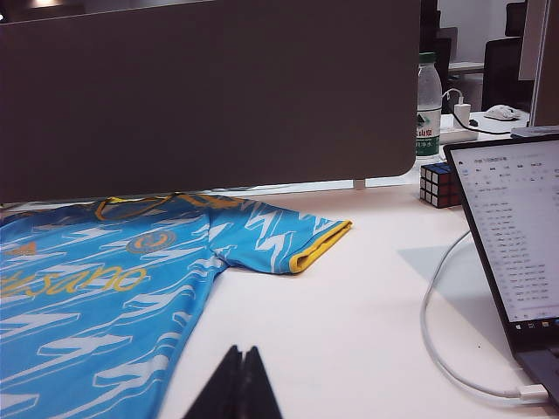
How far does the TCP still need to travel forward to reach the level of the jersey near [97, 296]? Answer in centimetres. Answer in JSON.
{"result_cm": 28.9}
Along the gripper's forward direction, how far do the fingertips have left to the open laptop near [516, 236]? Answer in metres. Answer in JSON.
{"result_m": 0.242}
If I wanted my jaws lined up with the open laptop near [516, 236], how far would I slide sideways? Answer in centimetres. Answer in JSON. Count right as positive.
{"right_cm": 21.7}
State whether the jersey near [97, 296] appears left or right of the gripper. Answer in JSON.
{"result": "left"}
